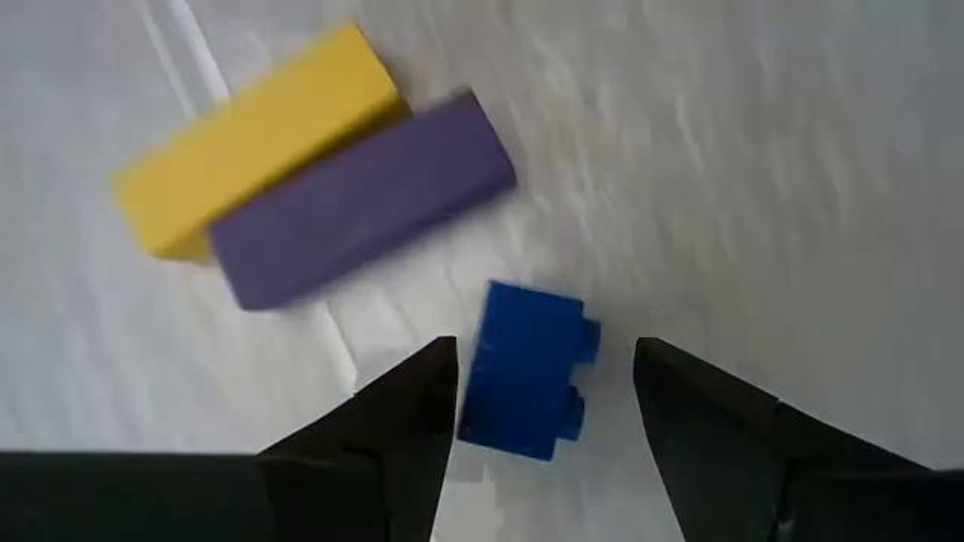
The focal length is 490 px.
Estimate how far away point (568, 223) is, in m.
0.128
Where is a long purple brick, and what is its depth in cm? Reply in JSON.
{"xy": [362, 196], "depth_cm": 11.9}
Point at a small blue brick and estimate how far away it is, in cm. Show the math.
Pixel: (526, 369)
Opposite edges: (513, 454), (548, 294)
Size in pixels = sqrt((548 - 513)^2 + (454 - 294)^2) = 164 px
True size: about 3.2 cm
Depth = focal length * true size / size in pixels = 490 * 3.2 / 164 = 9.6 cm
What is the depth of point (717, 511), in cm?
7.1
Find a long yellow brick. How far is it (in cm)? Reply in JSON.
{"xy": [258, 136], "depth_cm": 12.2}
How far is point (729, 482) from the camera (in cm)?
6.7
